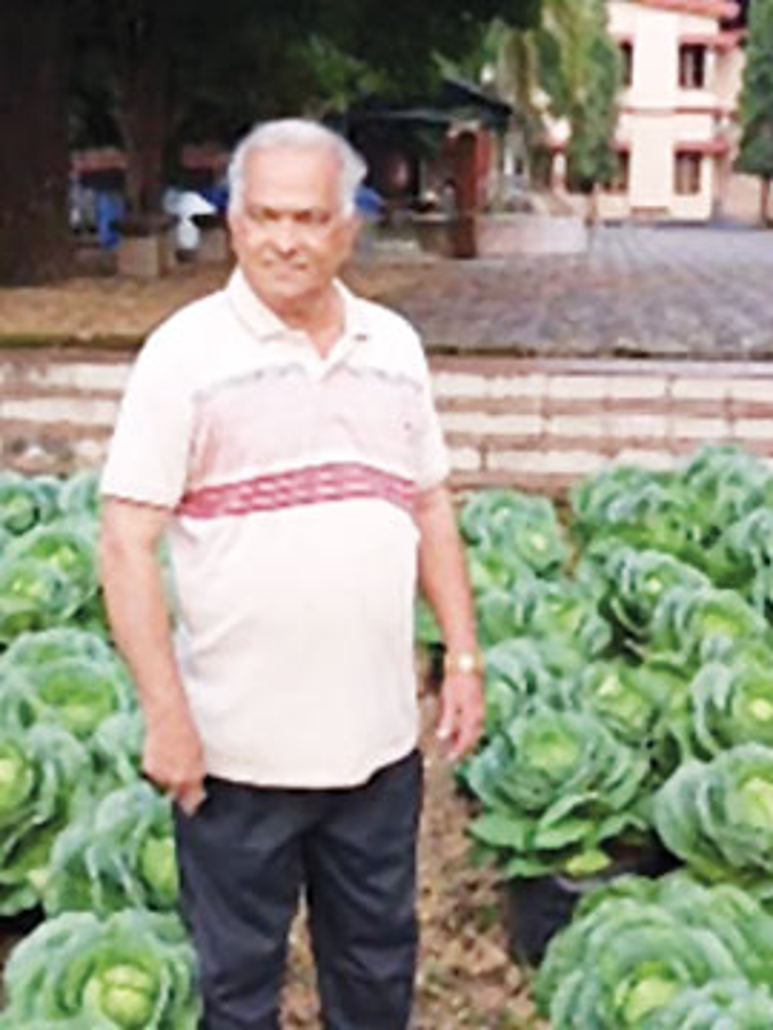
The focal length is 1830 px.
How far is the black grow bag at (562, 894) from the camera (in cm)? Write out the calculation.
Opposite edges: (508, 953), (657, 843)
Real size ~ 35.8 cm
Apparent size = sqrt((657 - 508)**2 + (953 - 843)**2) = 185 px
Depth = focal length * real size / apparent size = 1830 * 35.8 / 185 = 354.1 cm
